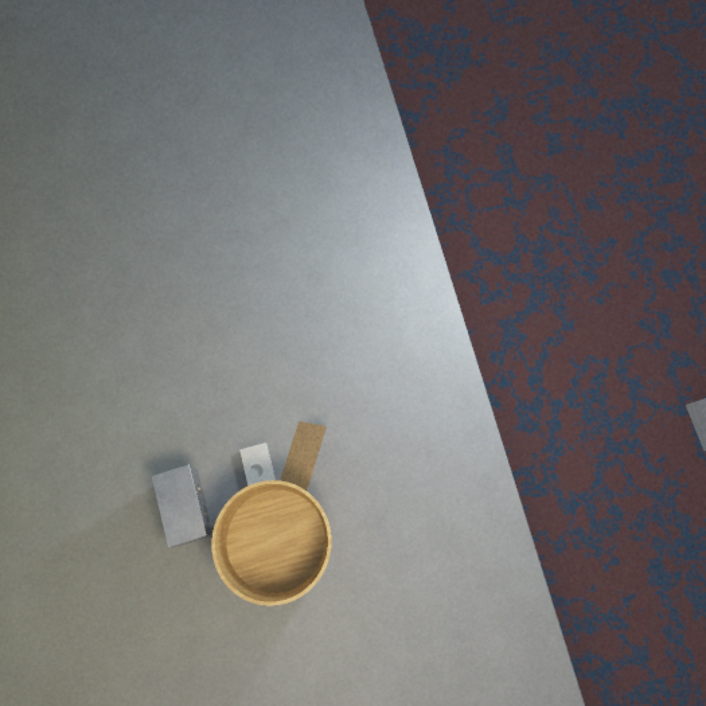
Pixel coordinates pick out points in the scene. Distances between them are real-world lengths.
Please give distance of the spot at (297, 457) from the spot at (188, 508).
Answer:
About 7.6 in.
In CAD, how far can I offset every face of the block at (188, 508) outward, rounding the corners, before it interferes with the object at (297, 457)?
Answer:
About 4.8 in.
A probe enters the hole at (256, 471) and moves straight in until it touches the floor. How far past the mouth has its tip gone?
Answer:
About 0.2 in.
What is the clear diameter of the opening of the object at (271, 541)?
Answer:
About 6.3 in.
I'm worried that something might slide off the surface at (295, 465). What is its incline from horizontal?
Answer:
About 35 deg.
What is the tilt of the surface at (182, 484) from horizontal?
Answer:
About 0 deg.
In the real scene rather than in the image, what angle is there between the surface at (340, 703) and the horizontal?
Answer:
About 0 deg.
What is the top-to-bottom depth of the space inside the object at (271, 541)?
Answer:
About 4.3 in.
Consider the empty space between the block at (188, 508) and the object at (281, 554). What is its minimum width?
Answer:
About 0.6 in.
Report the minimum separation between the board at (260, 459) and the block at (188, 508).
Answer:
About 2.9 in.
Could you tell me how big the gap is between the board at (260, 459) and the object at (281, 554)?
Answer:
About 0.3 in.
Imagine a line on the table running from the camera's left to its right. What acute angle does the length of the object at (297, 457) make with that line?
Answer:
About 74 deg.
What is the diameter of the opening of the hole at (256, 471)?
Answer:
About 0.9 in.
